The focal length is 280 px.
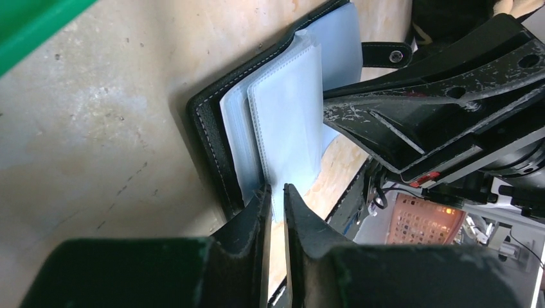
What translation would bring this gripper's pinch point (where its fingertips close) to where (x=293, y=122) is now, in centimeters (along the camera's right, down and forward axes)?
(0.9, -3.6, 0.0)

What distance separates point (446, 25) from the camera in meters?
0.375

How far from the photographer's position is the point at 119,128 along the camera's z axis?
0.271 feet

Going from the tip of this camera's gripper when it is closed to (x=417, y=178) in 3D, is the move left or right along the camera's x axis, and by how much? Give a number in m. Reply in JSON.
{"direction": "right", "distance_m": 0.095}

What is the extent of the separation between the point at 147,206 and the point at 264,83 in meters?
0.068

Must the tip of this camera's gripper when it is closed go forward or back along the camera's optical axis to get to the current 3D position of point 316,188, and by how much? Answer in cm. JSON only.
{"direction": "forward", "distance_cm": 9.6}

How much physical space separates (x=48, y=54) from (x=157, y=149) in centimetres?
4.1

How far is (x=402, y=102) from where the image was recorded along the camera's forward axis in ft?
0.530

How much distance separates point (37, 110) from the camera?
0.214ft

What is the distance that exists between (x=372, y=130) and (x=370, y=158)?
22.9 centimetres

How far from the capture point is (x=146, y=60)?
0.085m

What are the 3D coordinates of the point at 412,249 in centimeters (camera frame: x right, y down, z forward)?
(1.6, 1.1, 3.3)

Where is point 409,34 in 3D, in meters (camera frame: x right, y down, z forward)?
(0.205, -0.185, 0.427)

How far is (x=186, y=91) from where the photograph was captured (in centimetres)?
10.1

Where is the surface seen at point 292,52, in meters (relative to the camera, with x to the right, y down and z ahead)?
(0.007, -0.050, 0.136)

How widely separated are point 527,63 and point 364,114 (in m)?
0.083

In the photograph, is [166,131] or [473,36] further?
[473,36]

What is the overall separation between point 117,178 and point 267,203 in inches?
2.29

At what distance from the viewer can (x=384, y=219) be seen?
0.707 m

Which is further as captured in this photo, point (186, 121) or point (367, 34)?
point (367, 34)

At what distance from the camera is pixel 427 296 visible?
0.030m

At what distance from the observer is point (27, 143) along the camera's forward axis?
65 mm

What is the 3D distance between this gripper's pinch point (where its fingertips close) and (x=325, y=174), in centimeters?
11.6

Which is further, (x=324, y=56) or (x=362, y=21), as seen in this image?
(x=362, y=21)

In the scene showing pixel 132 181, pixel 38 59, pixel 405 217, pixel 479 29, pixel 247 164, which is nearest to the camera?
pixel 38 59

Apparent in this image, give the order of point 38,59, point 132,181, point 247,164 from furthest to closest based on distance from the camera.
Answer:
point 247,164
point 132,181
point 38,59

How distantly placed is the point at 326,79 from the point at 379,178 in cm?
27.9
